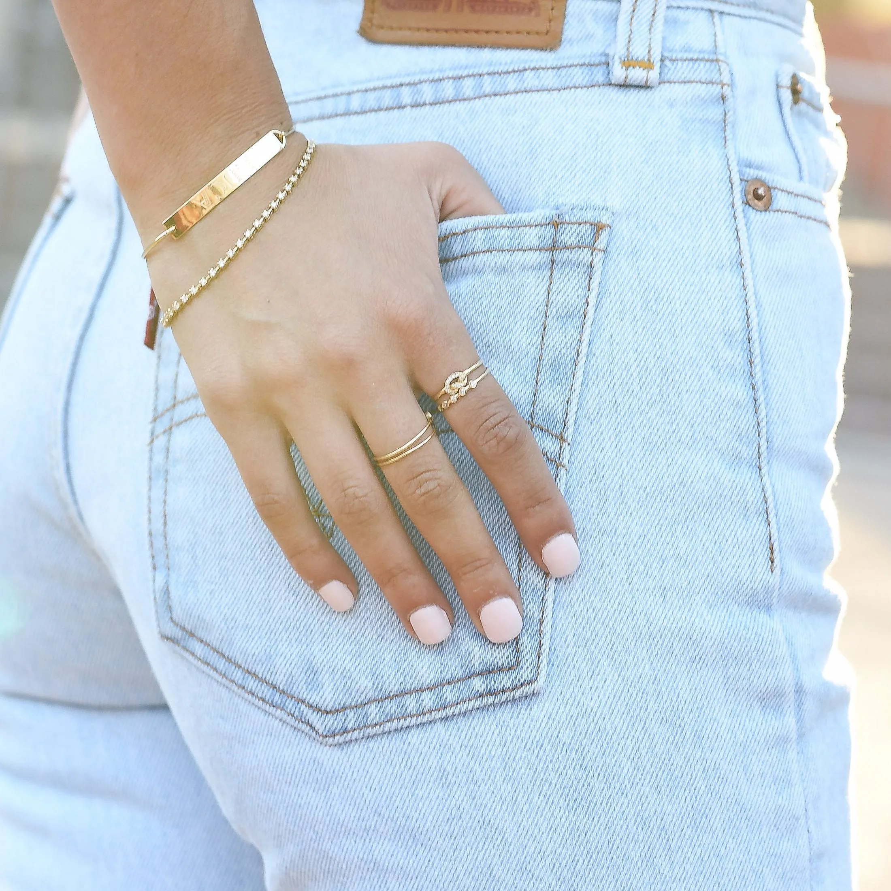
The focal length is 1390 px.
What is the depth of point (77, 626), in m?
0.470
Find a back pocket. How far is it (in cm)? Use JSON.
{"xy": [367, 642], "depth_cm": 38.3}
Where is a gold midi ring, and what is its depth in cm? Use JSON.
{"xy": [409, 444], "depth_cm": 37.5}
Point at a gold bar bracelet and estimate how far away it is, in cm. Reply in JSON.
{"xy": [221, 185], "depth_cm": 37.9}
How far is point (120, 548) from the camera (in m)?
0.420
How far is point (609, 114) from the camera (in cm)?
39.7
